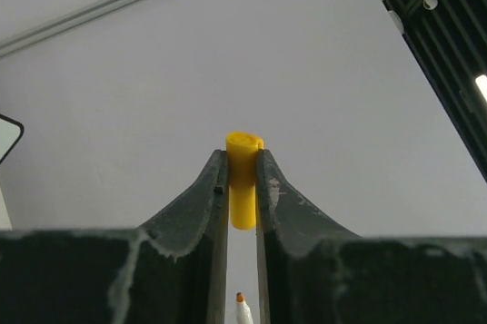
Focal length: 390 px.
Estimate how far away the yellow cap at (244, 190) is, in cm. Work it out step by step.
True span ~ 3.8 cm
Endpoints: (244, 132), (244, 229)
Span in the image = 229 - 132 = 97 px
Depth = focal length * true span / span in the image = 390 * 3.8 / 97 = 15.3 cm
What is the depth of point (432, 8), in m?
2.52
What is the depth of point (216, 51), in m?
0.91
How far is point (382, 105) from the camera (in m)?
0.88
